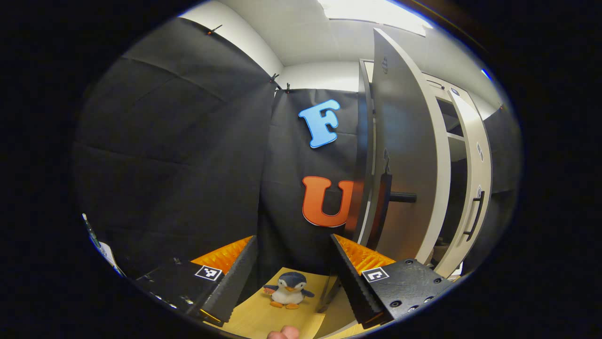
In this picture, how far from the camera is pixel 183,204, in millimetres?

Depth: 446 millimetres.

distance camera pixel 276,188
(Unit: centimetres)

Somewhere near 80.5 centimetres.

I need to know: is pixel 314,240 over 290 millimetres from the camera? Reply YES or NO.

YES

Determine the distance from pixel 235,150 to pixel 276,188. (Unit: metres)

I'd say 0.313 metres.

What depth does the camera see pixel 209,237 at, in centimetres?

I'd say 53.2 centimetres.

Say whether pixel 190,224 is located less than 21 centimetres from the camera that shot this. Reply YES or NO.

NO

